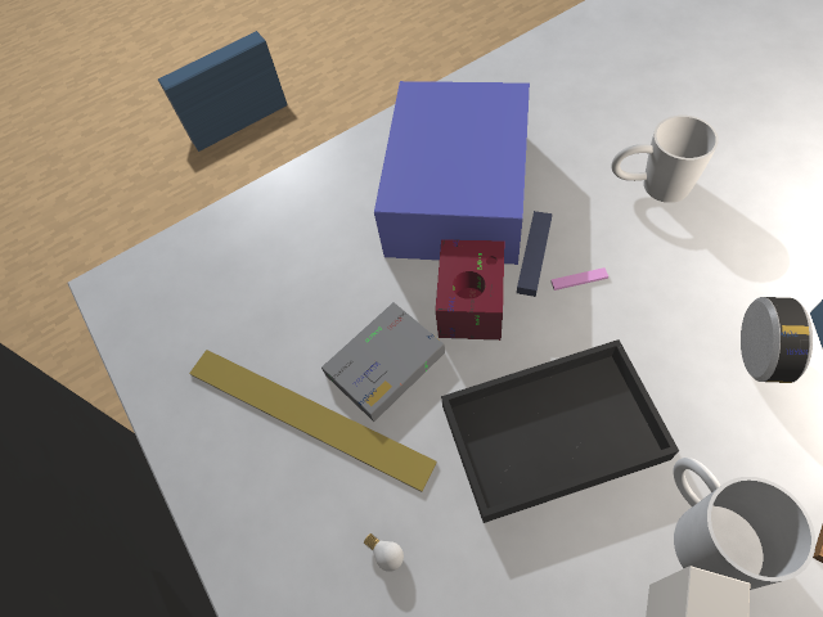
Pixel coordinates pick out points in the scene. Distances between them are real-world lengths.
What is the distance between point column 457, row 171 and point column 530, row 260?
13 cm

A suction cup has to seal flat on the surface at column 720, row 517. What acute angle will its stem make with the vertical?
0 degrees

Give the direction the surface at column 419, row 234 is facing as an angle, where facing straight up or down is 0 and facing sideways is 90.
90 degrees

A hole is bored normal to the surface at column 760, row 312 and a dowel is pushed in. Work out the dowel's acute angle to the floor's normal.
89 degrees

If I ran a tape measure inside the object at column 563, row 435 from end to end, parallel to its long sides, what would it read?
18 cm

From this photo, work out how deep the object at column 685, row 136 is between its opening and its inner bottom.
8 cm

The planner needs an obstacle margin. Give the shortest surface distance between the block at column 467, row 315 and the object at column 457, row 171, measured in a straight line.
1 cm

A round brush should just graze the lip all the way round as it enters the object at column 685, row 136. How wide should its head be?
6 cm

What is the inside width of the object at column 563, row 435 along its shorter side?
11 cm

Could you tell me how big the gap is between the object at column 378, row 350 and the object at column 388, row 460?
1 cm

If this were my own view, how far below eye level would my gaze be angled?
60 degrees

